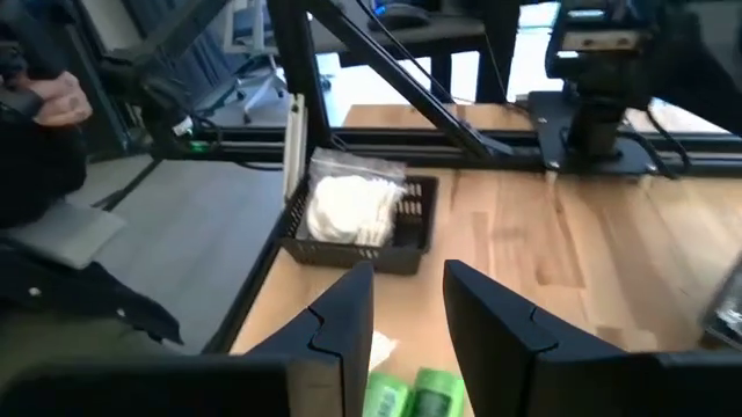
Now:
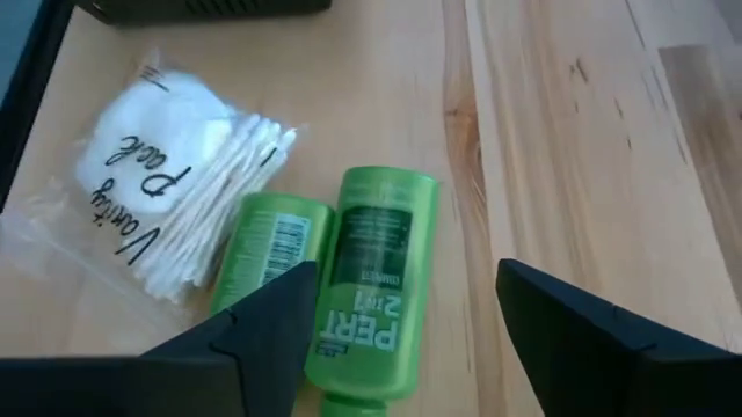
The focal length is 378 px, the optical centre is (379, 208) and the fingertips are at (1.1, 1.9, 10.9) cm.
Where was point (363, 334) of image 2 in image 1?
out of view
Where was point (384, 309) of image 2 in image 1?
out of view
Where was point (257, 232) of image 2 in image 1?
[374, 395]
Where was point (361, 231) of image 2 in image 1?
[424, 402]
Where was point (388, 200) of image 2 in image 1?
[439, 389]
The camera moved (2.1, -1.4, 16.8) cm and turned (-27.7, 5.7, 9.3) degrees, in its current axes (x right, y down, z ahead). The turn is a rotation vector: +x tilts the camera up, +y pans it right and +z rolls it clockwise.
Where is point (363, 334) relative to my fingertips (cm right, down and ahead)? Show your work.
Same point in image 1: out of view, so can't triangulate
Depth by eye ≈ 12.2 cm
Right of the camera = (x - centre x) × depth / focal length = (363 - 379) × 12.2 / 378 = -0.5 cm
Down from the camera = (y - centre y) × depth / focal length = (334 - 208) × 12.2 / 378 = 4.1 cm
From the fingertips = (right, down, depth) - fingertips = (-0.5, 4.1, 12.2) - (1.1, 1.9, 10.9) = (-1.6, 2.2, 1.3) cm
Would closing now pinch that exact spot? no
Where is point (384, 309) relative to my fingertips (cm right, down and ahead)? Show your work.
Same point in image 1: out of view, so can't triangulate
Depth by eye ≈ 12.4 cm
Right of the camera = (x - centre x) × depth / focal length = (384 - 379) × 12.4 / 378 = 0.2 cm
Down from the camera = (y - centre y) × depth / focal length = (309 - 208) × 12.4 / 378 = 3.3 cm
From the fingertips = (right, down, depth) - fingertips = (0.2, 3.3, 12.4) - (1.1, 1.9, 10.9) = (-0.9, 1.4, 1.5) cm
Would closing now pinch that exact spot? no
